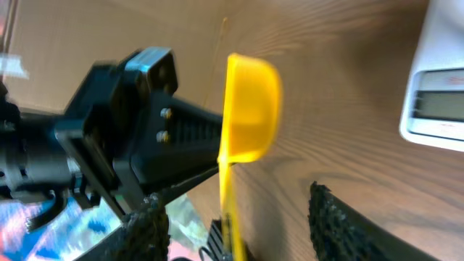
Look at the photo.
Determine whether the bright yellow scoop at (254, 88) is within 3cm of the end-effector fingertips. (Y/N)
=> N.
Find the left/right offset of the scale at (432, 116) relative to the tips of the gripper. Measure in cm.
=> 16.7cm right.
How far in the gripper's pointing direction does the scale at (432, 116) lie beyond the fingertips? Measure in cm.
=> 10.9cm.
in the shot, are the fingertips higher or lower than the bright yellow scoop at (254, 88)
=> Lower.
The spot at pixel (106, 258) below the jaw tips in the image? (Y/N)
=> Y.
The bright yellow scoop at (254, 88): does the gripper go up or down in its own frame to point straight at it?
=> Up.
